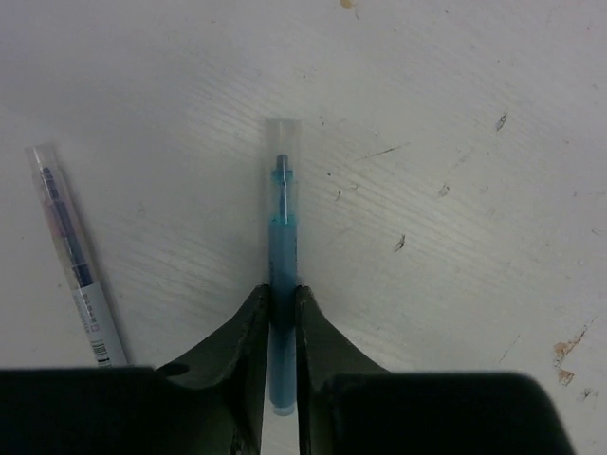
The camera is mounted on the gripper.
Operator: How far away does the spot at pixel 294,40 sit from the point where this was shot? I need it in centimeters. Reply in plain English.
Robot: 13.3 centimeters, roughly.
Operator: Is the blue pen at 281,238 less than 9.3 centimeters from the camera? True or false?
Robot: false
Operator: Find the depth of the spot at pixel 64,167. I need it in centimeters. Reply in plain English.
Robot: 13.5 centimeters, roughly.
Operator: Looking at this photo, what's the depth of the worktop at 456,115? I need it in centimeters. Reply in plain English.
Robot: The depth is 14.2 centimeters.
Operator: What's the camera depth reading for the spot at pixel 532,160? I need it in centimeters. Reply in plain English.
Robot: The camera is 14.7 centimeters from the spot at pixel 532,160.
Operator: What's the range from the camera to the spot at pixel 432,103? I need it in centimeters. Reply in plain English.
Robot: About 14.0 centimeters from the camera.
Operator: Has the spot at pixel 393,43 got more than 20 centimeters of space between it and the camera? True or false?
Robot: false
